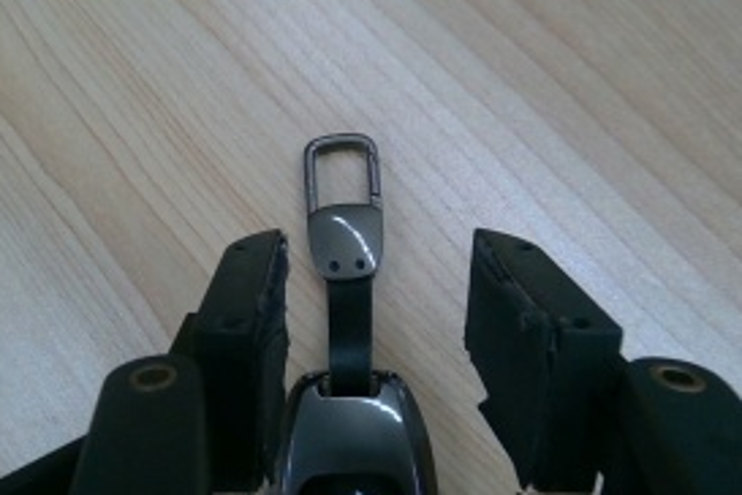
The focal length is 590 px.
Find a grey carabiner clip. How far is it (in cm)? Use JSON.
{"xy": [346, 224], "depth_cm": 15.9}
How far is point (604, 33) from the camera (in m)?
0.172
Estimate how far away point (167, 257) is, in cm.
17.2
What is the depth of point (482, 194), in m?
0.167
